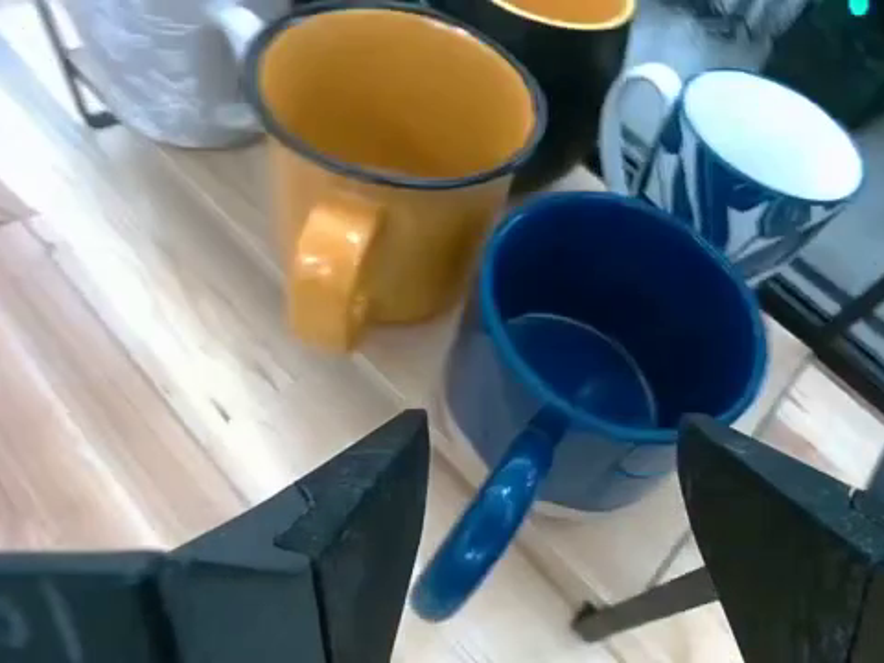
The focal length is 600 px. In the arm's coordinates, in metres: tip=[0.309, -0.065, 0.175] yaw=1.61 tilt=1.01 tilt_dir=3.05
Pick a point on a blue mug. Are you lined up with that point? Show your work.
Blue mug: pixel (623, 350)
Spot straight below the gripper: (497, 536)
Gap right in the image ≈ 0.070 m
Gap up in the image ≈ 0.107 m
Image right, in the arm's axes = (cos(yaw), sin(yaw)) = (cos(1.61), sin(1.61)) = (-0.039, 0.999)
Image up, in the arm's axes = (-sin(yaw), cos(yaw)) = (-0.999, -0.039)
Move = gap right × image right + gap up × image up = 0.070 × (-0.039, 0.999) + 0.107 × (-0.999, -0.039) = (-0.110, 0.066) m
Goal = tip + move = (0.309, -0.065) + (-0.110, 0.066) = (0.199, 0.001) m
Length of the move = √((-0.110)² + 0.066²) = 0.128 m
Lined up (within 0.02 m)? 0.128 ≥ 0.02, so no
